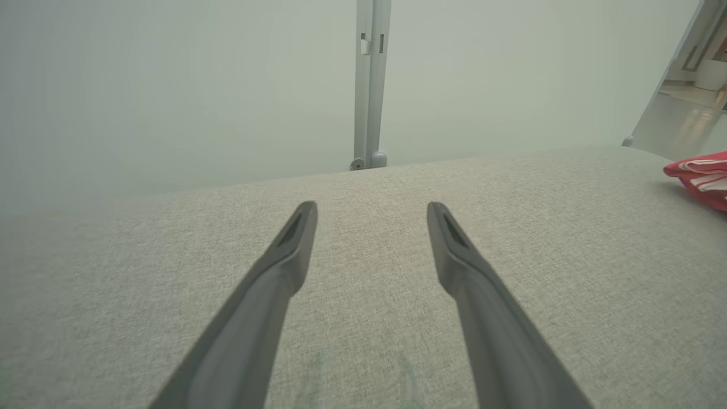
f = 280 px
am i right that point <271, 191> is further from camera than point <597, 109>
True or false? False
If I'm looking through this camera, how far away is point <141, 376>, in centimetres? 13.8
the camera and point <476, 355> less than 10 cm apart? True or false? True
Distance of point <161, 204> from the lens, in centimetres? 27.3
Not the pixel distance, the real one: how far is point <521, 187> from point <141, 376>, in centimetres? 36.7
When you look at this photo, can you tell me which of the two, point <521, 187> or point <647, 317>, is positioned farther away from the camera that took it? point <521, 187>
